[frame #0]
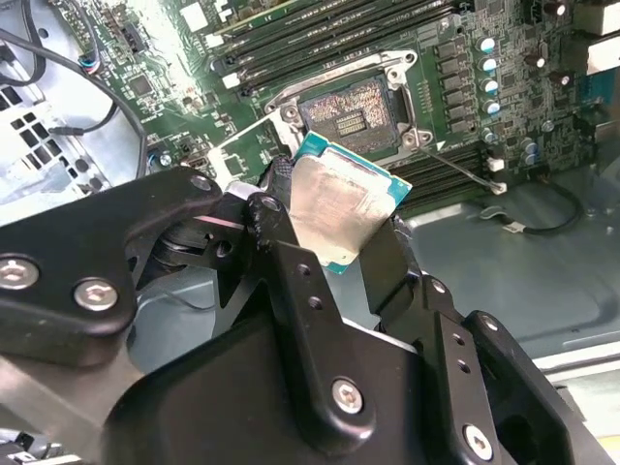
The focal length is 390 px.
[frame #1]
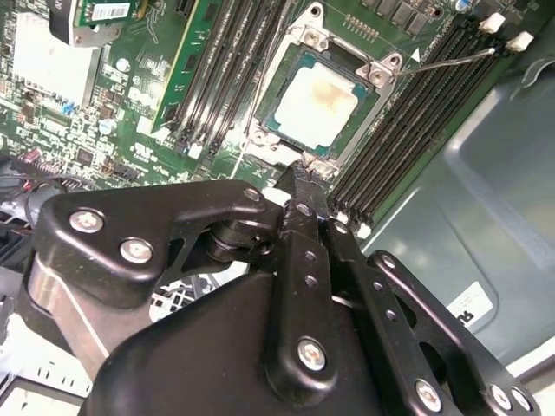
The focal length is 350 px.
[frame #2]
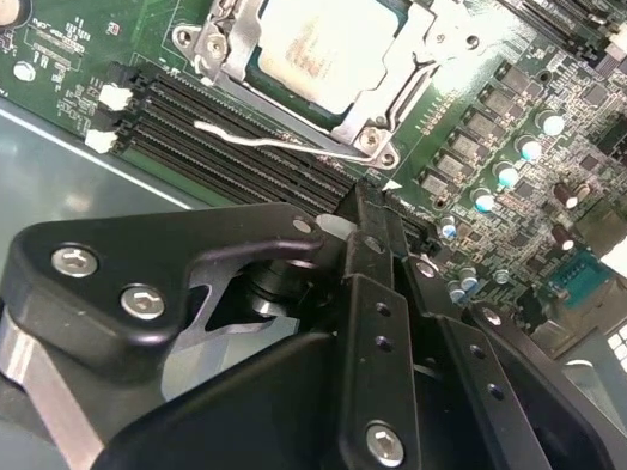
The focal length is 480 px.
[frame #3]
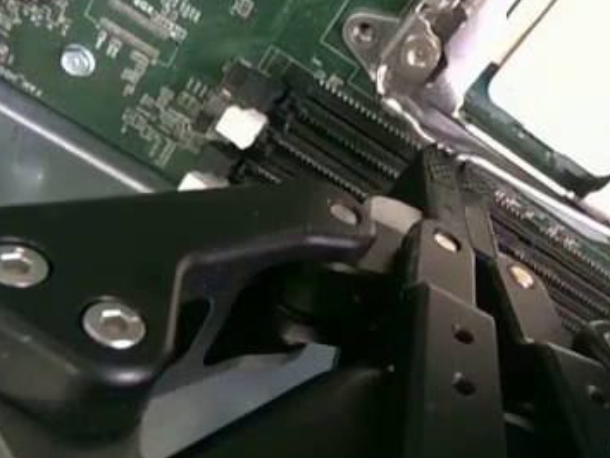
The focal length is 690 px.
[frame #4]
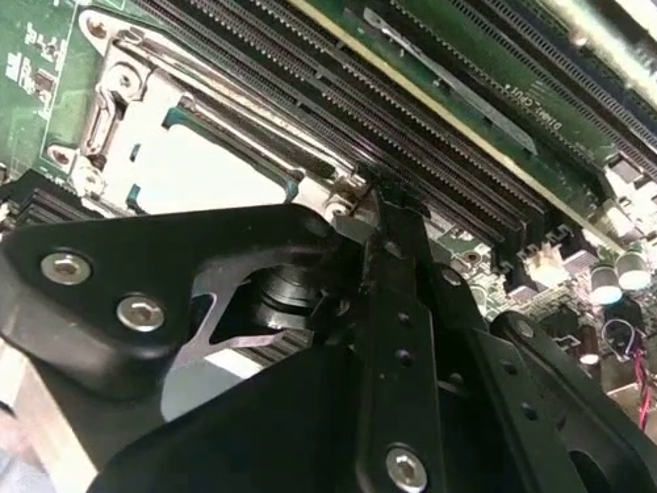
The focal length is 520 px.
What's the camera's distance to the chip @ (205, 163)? 15.3 centimeters
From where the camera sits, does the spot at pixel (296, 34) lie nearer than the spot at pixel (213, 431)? No
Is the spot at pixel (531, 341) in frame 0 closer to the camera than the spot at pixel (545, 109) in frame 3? No
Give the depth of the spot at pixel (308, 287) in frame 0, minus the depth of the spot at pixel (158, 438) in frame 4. 2.1 centimeters
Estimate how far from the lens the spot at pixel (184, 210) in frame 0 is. 9.3 centimeters
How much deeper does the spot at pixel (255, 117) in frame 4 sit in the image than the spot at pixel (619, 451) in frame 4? 5.5 centimeters
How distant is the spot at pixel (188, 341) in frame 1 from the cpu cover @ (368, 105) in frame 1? 20.1 centimeters
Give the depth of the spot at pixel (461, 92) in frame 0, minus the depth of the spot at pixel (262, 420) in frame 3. 17.6 centimeters
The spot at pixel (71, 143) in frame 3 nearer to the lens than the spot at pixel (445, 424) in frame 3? No
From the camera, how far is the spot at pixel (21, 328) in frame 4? 6.9 centimeters
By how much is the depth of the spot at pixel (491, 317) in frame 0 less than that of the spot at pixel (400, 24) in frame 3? 3.6 centimeters
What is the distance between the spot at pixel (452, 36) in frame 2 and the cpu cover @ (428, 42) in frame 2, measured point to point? 0.9 centimeters
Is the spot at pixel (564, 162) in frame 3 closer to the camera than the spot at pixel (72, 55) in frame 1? Yes
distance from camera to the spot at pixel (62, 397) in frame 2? 6.7 centimeters
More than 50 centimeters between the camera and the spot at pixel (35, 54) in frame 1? No
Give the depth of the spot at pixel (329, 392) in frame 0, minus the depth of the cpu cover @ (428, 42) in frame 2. -11.1 centimeters
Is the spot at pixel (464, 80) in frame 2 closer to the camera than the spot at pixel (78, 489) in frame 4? No
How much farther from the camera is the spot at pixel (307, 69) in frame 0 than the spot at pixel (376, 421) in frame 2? 17.8 centimeters
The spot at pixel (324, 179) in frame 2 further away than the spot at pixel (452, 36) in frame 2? Yes
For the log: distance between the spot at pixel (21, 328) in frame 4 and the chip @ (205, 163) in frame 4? 9.1 centimeters
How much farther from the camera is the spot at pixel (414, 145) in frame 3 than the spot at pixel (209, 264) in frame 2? 8.1 centimeters
